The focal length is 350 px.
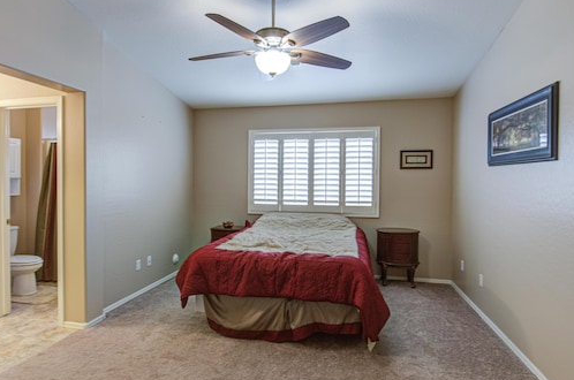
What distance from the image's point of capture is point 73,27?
2.88 m

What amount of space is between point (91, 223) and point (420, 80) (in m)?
3.91

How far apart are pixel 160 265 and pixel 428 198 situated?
369 cm

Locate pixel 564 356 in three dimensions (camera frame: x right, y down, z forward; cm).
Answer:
(167, 100, 224)

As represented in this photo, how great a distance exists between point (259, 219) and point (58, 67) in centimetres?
295

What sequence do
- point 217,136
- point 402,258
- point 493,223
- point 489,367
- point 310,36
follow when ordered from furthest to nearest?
point 217,136
point 402,258
point 493,223
point 489,367
point 310,36

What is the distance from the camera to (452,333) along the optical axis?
3.23m

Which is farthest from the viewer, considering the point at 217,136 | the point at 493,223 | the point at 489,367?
the point at 217,136

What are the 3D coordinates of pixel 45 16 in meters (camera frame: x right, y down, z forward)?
(-1.89, -1.36, 2.61)

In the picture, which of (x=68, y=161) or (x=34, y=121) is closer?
(x=68, y=161)

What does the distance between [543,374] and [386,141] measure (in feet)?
10.3

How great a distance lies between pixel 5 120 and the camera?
10.9 feet

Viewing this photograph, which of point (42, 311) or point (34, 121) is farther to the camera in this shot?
point (34, 121)

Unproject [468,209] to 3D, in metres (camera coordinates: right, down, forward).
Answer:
(2.06, 0.21, 4.10)

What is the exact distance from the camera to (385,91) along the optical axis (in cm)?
459

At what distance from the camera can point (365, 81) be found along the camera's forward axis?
4246mm

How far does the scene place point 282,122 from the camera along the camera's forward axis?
17.1ft

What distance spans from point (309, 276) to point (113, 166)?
231 centimetres

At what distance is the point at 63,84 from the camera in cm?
282

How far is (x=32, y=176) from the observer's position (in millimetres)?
4625

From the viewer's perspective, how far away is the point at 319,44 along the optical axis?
3378 mm

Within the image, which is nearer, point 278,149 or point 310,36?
point 310,36

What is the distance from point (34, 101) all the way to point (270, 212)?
10.5 feet
